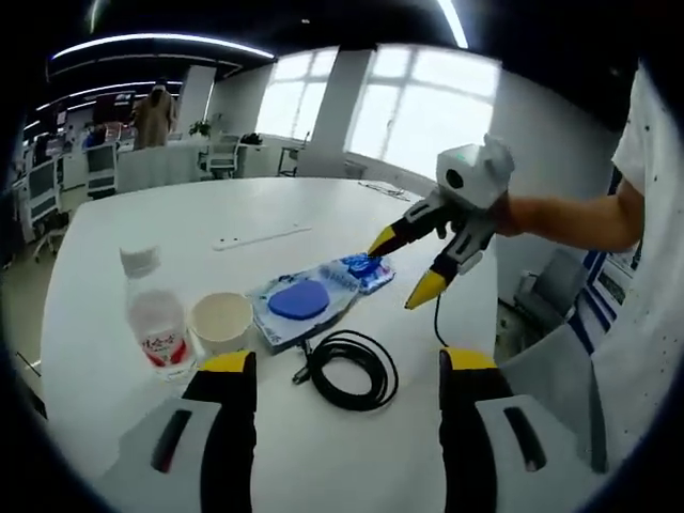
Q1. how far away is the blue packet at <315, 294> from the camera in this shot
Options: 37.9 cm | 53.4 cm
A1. 37.9 cm

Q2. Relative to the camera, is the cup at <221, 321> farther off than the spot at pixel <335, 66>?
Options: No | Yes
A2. No

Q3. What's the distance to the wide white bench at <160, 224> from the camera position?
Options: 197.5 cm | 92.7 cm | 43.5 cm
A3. 43.5 cm

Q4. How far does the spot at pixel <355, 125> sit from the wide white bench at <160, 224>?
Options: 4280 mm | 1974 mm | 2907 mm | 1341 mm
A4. 2907 mm

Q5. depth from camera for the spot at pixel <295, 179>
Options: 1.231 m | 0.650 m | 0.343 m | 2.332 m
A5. 1.231 m

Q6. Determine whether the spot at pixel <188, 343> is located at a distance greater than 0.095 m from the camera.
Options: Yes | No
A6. Yes

